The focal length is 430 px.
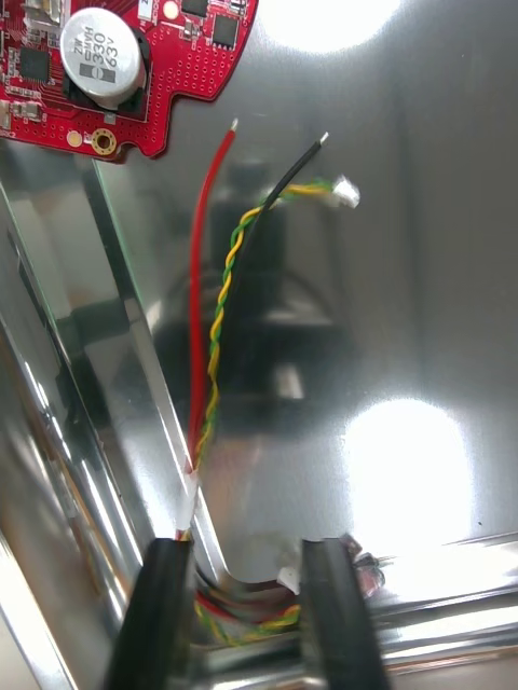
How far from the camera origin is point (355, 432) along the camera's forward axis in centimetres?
13.3

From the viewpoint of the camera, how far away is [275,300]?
0.122 metres

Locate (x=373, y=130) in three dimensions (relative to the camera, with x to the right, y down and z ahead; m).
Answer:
(0.032, -0.055, 0.109)

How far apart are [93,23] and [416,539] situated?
0.169m

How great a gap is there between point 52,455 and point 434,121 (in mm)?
142

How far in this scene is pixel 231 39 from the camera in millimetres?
101

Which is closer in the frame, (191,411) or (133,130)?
(133,130)

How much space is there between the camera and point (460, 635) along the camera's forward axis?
0.487ft

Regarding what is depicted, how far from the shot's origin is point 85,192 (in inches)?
4.49

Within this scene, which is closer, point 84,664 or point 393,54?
point 393,54

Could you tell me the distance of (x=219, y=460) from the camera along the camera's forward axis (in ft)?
0.447

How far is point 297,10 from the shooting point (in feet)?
0.334

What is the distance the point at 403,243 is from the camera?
0.384ft

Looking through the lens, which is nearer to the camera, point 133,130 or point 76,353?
point 133,130

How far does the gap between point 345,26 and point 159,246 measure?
0.072 meters

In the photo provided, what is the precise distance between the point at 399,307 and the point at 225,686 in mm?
146

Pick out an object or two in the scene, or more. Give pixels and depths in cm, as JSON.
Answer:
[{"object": "round red circuit board", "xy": [130, 66], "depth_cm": 8.6}]

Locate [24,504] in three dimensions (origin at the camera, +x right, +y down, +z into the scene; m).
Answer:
(-0.063, 0.045, 0.118)
